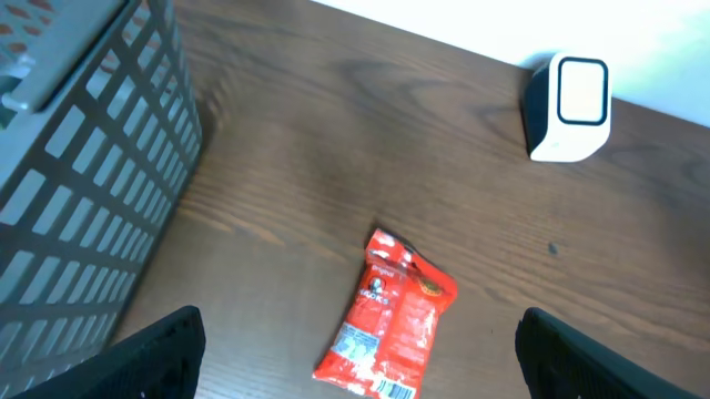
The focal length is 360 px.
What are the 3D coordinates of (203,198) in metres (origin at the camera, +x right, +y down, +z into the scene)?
(-0.177, -0.001, 0.413)

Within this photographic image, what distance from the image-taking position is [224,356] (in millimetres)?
369

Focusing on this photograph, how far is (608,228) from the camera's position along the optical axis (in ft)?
1.594

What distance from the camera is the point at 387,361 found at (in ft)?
1.185

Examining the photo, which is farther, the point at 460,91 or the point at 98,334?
the point at 460,91

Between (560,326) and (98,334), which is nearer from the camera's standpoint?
(560,326)

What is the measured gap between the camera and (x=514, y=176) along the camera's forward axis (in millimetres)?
487

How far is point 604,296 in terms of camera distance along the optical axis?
455 mm

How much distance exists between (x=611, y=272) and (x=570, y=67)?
0.886 ft

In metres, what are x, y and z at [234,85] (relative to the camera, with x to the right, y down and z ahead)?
(-0.159, -0.147, 0.462)

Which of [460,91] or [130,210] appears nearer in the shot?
[130,210]

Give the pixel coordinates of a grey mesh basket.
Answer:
[78, 166]

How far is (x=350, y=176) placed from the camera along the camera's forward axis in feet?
1.475

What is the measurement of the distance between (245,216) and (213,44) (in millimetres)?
242

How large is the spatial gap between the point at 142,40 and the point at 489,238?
0.408m

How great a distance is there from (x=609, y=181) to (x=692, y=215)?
134mm

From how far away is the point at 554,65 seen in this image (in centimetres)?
44.4

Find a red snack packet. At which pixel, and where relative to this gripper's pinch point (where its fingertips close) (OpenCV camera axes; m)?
[388,323], offset (0.033, 0.093, 0.274)

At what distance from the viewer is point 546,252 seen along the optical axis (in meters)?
0.461
